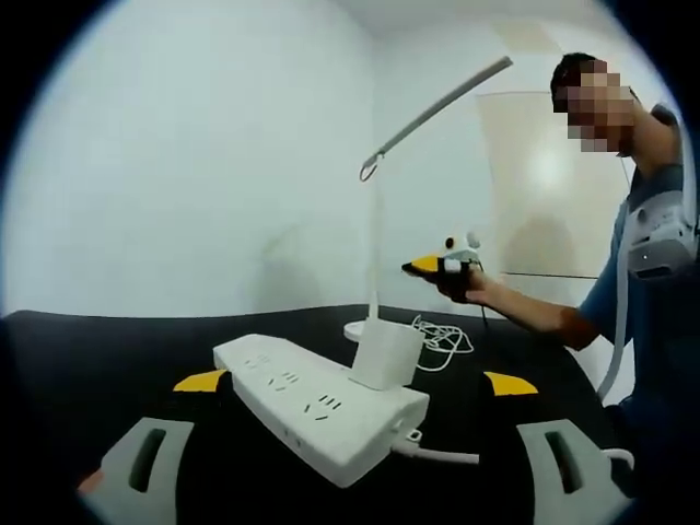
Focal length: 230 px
How far is the plug at 385,354 from where the picture was taken? No need to be exact.
16 cm.
Is the distance from the camera to point 256,331 smaller than the distance from the camera to point 283,259? (Y/N)
Y.
how far away is the power strip at 319,407 from the camera in this shot
No need to be exact.
13 cm.
How far back from the lens is point 328,421? No need to be exact.
12 cm.
